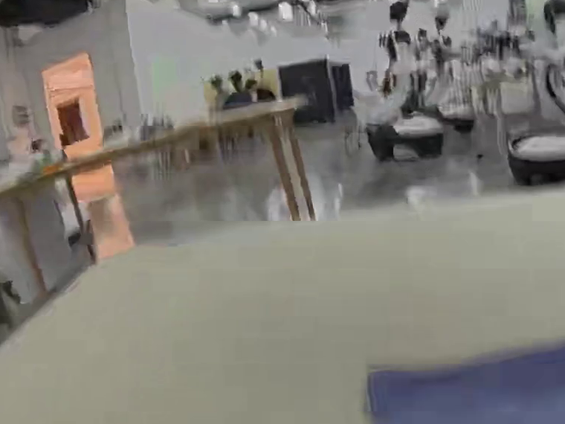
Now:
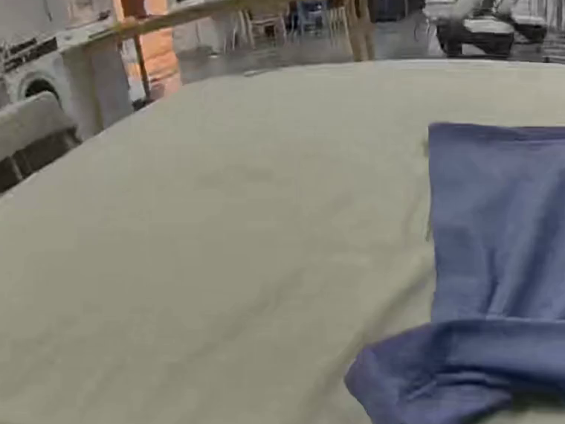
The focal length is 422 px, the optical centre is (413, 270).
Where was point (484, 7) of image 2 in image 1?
[411, 103]
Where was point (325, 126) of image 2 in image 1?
[252, 358]
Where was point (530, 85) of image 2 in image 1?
[470, 250]
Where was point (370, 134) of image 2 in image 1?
[302, 378]
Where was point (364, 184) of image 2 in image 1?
out of view
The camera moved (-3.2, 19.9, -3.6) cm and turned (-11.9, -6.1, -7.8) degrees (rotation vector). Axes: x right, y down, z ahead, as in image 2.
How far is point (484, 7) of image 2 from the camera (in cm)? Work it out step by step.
Match in image 1: (411, 103)
Lens distortion: too large to triangulate
Depth by eye ≈ 356.3 cm
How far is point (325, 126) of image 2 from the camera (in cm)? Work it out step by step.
Match in image 1: (252, 358)
Lens distortion: too large to triangulate
Depth by eye ≈ 61.6 cm
